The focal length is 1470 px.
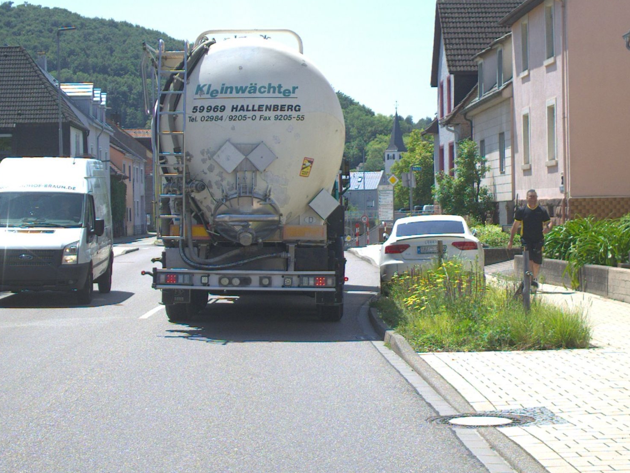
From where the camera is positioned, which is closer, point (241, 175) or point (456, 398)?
point (456, 398)

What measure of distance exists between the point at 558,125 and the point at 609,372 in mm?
29676

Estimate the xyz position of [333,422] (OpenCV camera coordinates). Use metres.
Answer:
(0.13, 1.34, 10.69)

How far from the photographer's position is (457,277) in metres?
20.5

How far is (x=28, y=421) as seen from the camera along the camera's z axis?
10.7m

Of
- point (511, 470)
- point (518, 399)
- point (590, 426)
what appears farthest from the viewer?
point (518, 399)

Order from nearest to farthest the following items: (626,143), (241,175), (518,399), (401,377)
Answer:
(518,399), (401,377), (241,175), (626,143)

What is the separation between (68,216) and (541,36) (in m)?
22.8

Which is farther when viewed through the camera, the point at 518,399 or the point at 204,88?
the point at 204,88

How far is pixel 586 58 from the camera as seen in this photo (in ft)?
129

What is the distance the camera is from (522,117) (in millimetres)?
47914

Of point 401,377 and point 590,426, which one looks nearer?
point 590,426

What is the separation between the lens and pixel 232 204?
18.0m

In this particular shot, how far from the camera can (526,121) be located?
47.8 meters

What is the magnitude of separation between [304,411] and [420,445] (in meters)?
1.96

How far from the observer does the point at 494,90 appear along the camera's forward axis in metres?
54.3

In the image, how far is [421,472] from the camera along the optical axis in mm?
8639

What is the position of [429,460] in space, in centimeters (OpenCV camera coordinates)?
(70, 137, 903)

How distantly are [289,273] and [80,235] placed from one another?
780 cm

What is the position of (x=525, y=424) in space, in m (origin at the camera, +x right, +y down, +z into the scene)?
(1.51, 1.35, 10.60)

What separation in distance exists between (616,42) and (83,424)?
30980mm

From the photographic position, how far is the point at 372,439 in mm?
9920

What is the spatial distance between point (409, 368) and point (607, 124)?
26.1 metres
